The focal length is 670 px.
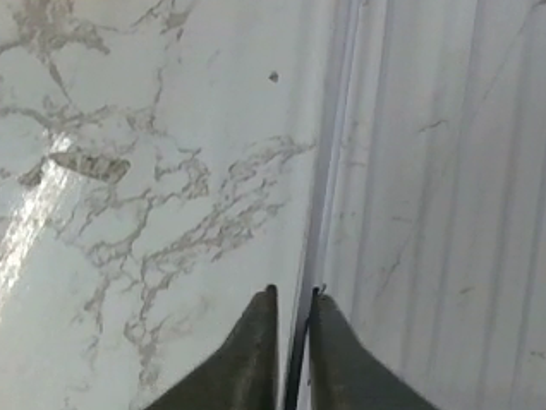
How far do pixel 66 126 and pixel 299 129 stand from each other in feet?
0.27

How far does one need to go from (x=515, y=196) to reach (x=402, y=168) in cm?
4.4

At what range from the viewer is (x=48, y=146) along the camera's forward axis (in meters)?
0.24

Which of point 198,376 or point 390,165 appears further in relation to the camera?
point 390,165

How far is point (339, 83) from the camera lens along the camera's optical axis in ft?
0.80

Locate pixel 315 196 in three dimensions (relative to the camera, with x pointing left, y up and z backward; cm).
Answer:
(-1.5, 0.3, -24.3)

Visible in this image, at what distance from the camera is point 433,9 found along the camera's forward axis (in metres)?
0.24

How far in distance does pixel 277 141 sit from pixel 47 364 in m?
0.11

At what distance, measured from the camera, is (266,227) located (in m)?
0.24

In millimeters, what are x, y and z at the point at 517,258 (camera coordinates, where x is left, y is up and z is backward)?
(-92, -20, -248)

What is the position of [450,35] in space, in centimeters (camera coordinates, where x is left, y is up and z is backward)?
(-6.5, 6.2, -24.5)

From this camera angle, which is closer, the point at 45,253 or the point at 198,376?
the point at 198,376

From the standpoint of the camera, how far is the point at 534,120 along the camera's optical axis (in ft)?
0.81

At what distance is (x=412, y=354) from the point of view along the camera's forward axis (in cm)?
24.7

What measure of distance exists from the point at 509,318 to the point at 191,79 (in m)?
0.15

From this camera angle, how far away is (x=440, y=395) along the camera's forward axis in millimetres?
248

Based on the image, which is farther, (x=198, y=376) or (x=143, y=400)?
(x=143, y=400)

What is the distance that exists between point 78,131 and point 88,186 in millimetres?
20

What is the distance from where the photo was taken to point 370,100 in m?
0.24

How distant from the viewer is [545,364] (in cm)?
24.9

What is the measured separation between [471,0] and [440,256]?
9.5cm
